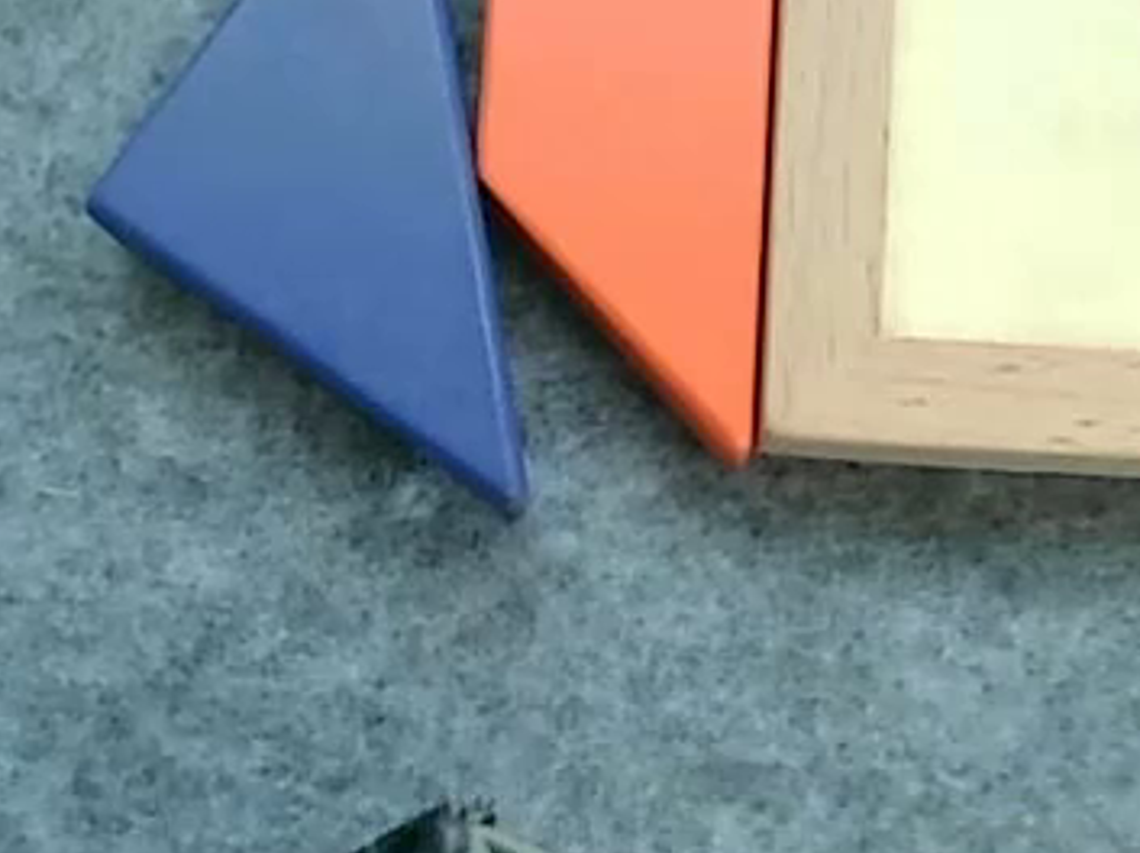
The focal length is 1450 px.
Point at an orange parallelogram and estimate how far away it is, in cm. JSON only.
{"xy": [624, 98], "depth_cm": 12.9}
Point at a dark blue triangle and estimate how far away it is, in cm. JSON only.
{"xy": [295, 185], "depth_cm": 12.8}
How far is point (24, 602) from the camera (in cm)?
13.5
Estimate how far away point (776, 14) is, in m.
0.130
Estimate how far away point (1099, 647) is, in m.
0.131
